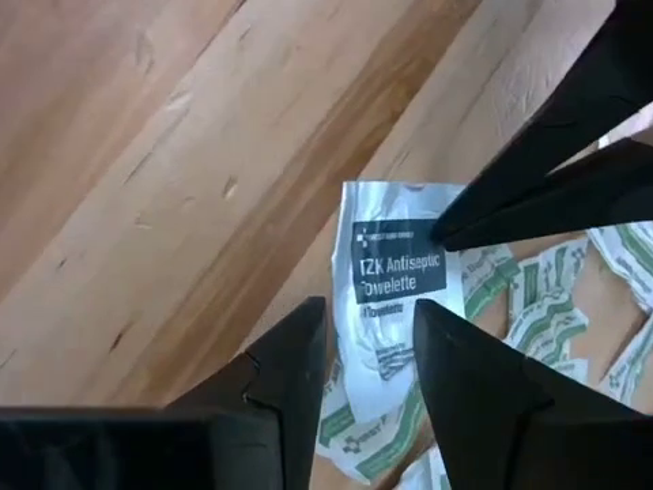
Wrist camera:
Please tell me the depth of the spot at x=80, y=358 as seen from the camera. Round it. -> 7cm.
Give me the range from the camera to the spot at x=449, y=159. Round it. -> 11cm.
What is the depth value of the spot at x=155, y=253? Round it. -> 8cm.
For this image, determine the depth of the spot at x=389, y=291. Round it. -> 11cm.
